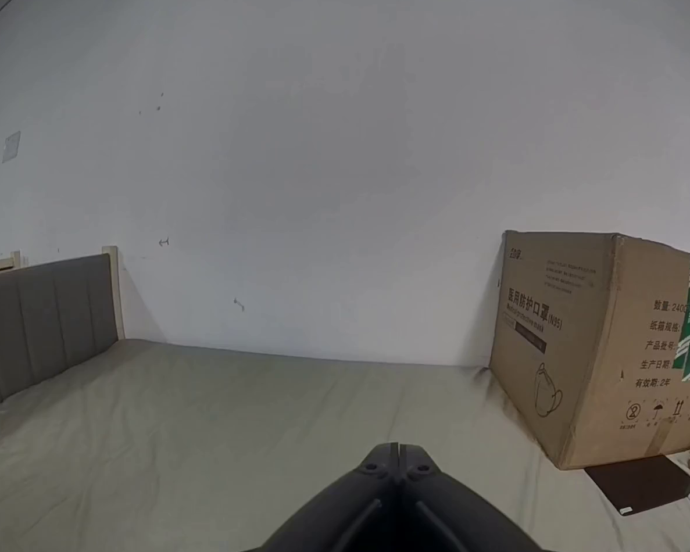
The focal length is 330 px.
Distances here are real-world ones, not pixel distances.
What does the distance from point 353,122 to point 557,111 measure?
75.6 centimetres

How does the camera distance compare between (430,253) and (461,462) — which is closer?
(461,462)

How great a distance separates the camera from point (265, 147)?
111.6 cm

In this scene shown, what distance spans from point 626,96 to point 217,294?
6.024ft

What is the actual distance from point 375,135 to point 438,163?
0.767 ft

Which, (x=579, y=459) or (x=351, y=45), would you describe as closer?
(x=579, y=459)

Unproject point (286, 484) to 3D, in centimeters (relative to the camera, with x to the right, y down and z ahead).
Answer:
(-11.7, 36.6, 50.8)

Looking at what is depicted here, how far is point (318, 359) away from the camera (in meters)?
1.131

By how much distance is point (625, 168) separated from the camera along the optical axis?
0.949m

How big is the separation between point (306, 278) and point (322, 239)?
147mm

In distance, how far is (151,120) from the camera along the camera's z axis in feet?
3.768

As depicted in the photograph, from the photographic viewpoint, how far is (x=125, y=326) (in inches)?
49.55

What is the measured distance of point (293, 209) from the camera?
1131 mm

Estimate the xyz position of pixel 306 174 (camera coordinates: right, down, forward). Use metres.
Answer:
(-0.137, -0.351, 1.112)

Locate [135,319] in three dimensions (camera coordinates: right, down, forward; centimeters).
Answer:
(-91.1, 16.1, 125.2)

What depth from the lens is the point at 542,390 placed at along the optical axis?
665mm

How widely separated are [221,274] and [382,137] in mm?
748

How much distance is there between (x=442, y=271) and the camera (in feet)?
3.609

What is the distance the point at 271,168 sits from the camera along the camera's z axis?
1.122 m

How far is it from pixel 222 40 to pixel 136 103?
0.444m

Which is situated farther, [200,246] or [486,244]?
[200,246]
